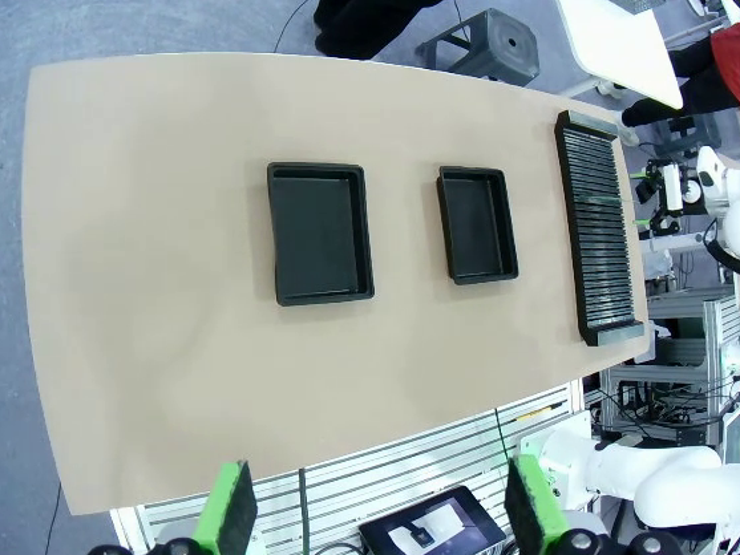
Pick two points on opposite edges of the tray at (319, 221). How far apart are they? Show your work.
True span ≈ 13.2 cm
Edges: (274, 235), (367, 228)
Span in pixels = √((367 - 274)² + (235 - 228)²) = 93 px
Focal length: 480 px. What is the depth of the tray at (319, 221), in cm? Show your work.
Depth = focal length × true span / span in pixels = 480 × 13.2 / 93 = 68.1 cm
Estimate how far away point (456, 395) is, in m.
0.761
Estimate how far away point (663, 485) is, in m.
0.702
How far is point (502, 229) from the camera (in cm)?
79.5
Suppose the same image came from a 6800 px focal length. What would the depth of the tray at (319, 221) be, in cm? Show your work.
Depth = focal length × true span / span in pixels = 6800 × 13.2 / 93 = 965.2 cm
